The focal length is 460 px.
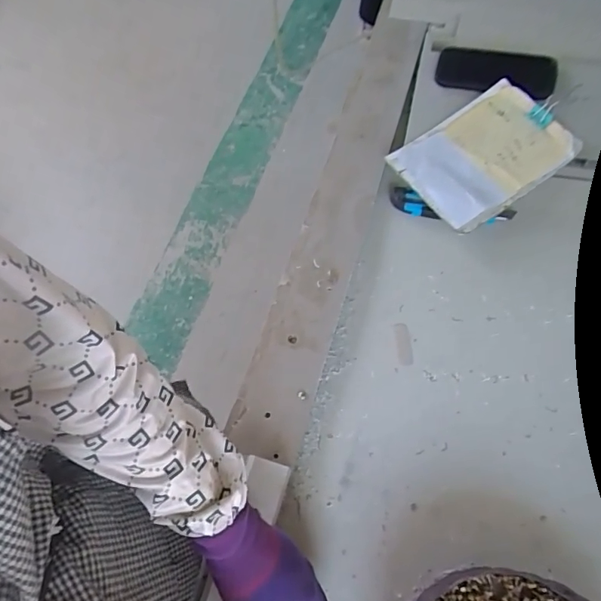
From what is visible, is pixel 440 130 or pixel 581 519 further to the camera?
pixel 440 130

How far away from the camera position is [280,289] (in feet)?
1.943

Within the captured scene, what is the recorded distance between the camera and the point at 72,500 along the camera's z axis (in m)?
0.326

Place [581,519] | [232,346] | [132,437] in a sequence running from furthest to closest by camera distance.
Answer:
[232,346] → [581,519] → [132,437]

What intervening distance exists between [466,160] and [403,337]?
0.259m

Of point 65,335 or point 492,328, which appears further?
point 492,328

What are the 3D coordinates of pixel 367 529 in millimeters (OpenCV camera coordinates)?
(70, 239, 480)

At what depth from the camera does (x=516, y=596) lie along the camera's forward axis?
44.0 cm

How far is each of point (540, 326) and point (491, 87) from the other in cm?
34.2

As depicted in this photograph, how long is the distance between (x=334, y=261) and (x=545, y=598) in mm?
418

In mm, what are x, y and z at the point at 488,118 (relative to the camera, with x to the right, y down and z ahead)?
(262, -255, 644)

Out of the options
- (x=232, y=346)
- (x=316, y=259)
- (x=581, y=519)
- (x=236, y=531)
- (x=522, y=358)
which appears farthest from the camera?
(x=232, y=346)

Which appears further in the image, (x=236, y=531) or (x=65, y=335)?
(x=236, y=531)

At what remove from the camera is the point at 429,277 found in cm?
59.5

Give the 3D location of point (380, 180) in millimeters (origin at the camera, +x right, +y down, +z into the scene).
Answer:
(112, -169, 649)

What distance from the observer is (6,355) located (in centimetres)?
26.5

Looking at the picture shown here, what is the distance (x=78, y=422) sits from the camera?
300 mm

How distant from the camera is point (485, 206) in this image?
595mm

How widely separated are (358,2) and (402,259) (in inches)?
50.52

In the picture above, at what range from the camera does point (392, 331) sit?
1.879 feet

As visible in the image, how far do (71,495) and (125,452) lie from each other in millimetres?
55

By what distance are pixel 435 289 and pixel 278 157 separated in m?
1.145

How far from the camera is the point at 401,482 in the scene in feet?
1.636
